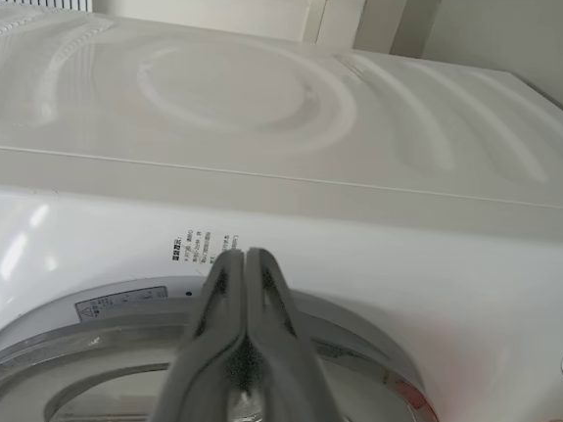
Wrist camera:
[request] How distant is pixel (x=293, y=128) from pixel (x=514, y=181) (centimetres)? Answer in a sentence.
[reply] A straight line from pixel (x=514, y=181) to pixel (x=293, y=128) would be 19.7cm long.
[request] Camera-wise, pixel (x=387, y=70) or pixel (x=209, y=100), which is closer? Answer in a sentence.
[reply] Between pixel (x=387, y=70) and pixel (x=209, y=100), the one that comes first in depth is pixel (x=209, y=100).
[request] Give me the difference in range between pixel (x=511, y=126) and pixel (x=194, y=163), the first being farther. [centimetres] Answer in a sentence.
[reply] Pixel (x=511, y=126) is farther from the camera than pixel (x=194, y=163) by 17.2cm.
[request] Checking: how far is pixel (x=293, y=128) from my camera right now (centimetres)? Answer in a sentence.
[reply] The distance between the lens and pixel (x=293, y=128) is 42.8cm.
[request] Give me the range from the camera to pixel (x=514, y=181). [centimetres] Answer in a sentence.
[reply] The z-distance from the camera to pixel (x=514, y=181) is 43.5cm.
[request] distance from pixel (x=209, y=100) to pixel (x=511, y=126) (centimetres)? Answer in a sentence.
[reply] The distance of pixel (x=209, y=100) from pixel (x=511, y=126) is about 32.6cm.
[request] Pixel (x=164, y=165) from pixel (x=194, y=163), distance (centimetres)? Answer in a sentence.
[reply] The real-world distance between pixel (x=164, y=165) and pixel (x=194, y=163) is approximately 2.2cm.
